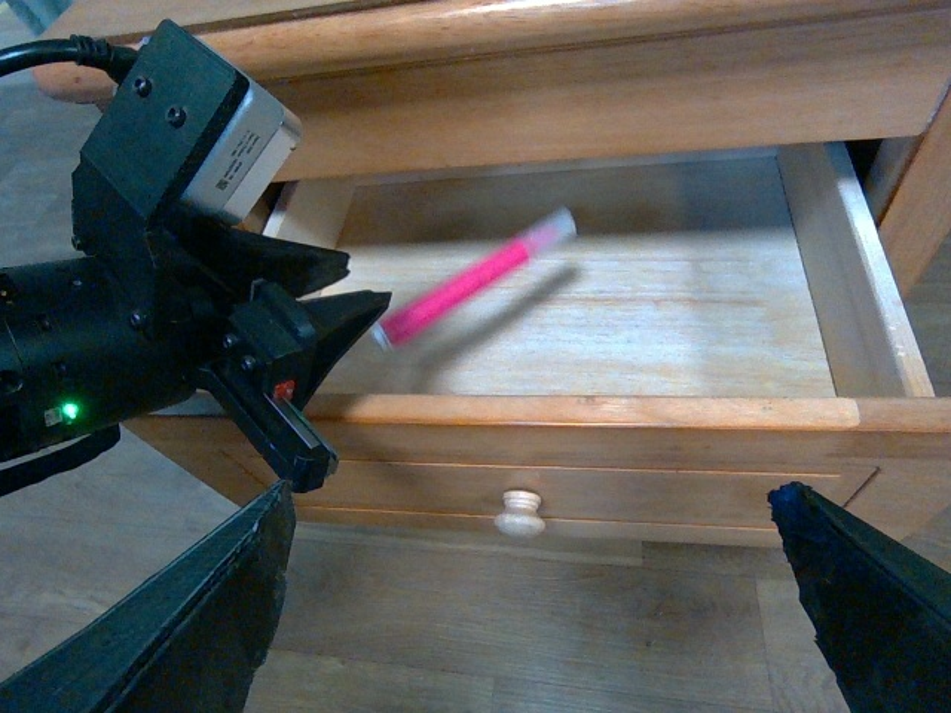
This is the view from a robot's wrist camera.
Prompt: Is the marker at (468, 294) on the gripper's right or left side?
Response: left

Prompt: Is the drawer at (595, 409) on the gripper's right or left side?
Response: right

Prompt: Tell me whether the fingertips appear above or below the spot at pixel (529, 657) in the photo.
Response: above

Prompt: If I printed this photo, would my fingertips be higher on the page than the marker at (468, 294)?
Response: no

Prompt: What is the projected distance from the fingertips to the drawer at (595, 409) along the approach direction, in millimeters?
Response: around 114 millimeters

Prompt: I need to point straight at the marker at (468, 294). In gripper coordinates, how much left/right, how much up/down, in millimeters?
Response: 13 millimeters to the left, then 69 millimeters down

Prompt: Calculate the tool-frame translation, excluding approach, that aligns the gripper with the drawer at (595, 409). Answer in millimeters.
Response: 38 millimeters to the right, then 60 millimeters down

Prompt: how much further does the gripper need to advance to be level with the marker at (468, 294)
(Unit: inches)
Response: around 9.6 inches

